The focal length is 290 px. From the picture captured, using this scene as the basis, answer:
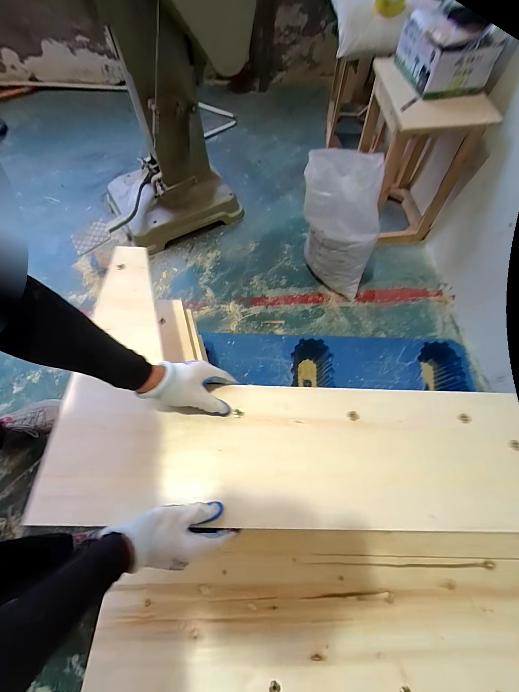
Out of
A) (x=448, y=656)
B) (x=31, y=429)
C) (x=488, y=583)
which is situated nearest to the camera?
(x=448, y=656)

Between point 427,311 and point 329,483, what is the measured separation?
39.05 inches

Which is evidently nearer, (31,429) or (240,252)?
(31,429)

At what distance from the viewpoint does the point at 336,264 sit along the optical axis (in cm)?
107.1

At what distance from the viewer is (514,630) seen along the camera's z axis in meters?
0.461

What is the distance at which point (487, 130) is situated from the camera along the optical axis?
0.931 meters

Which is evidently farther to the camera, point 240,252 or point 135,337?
point 240,252

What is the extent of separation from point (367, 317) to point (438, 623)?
0.917 metres

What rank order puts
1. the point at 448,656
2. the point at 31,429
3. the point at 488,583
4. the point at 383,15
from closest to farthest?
the point at 448,656, the point at 488,583, the point at 31,429, the point at 383,15

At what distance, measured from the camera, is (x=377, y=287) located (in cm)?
123.8

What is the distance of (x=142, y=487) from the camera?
1.415 feet

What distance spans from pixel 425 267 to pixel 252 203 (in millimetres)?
849

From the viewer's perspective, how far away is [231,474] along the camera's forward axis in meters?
0.452

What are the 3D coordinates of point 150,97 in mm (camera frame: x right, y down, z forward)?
(-367, -836, 985)

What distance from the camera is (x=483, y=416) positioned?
1.646 ft

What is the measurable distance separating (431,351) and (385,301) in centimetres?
29.3

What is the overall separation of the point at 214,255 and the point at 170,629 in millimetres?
1227

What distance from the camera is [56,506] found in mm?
416

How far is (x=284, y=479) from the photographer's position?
1.483ft

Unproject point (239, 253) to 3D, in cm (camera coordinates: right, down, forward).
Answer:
(-9.2, -42.4, 131.9)

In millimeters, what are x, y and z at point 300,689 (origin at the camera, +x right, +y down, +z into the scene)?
(62, 525, 427)

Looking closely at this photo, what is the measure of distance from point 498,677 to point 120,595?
2.038 ft

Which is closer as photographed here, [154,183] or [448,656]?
[448,656]
